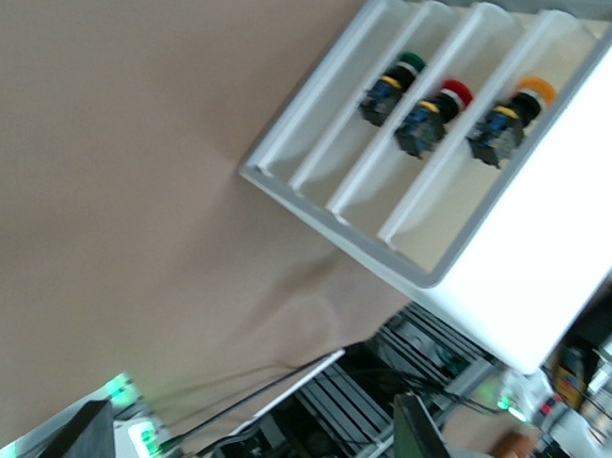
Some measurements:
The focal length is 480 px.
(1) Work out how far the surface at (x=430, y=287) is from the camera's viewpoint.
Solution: approx. 35.4 cm
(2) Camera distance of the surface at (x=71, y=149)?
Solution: approx. 43.3 cm
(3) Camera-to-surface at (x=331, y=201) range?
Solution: approx. 45.2 cm
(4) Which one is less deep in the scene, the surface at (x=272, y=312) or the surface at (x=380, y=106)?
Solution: the surface at (x=380, y=106)
